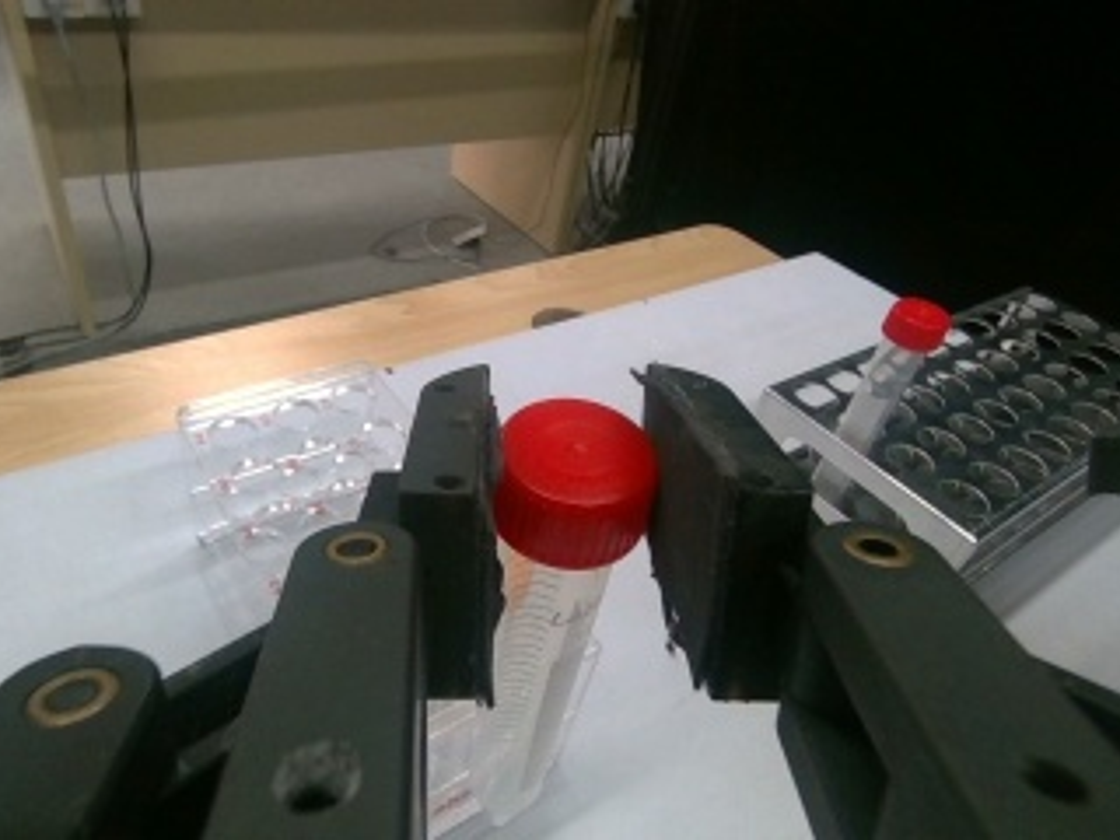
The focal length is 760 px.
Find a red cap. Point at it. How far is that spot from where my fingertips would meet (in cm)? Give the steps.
Where the fingertips would meet: pixel (554, 470), depth ≈ 11.4 cm
Red cap: pixel (575, 491), depth ≈ 9.4 cm
Ahead = object depth − fingertip depth = 9.4 − 11.4 = -2.0 cm
Right of the fingertips ≈ 0.1 cm
Down from the fingertips ≈ 0.1 cm
Straight-line distance = √(ahead² + right² + down²) = √((-2.0)² + 0.1² + 0.1²) = 2.0 cm
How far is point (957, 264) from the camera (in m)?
1.055
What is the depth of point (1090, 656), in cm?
33.4
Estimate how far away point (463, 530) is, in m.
0.077
